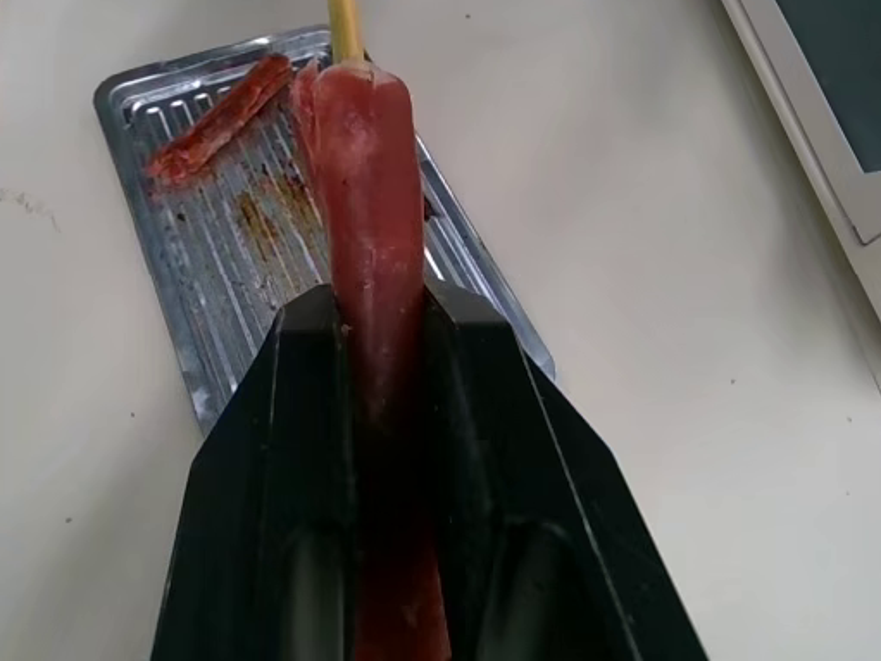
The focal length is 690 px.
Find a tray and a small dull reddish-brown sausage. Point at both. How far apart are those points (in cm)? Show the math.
Tray: at (235, 245), depth ≈ 30.4 cm
Small dull reddish-brown sausage: at (188, 152), depth ≈ 31.1 cm
Offset in the image plane ≈ 4.8 cm
Depth offset = 31.1 − 30.4 = 0.7 cm
Distance = √(offset in the image plane² + depth offset²) = √(4.8² + 0.7²) = 4.9 cm
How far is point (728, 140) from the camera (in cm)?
34.9
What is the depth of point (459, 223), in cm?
31.9
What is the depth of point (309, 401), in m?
0.066
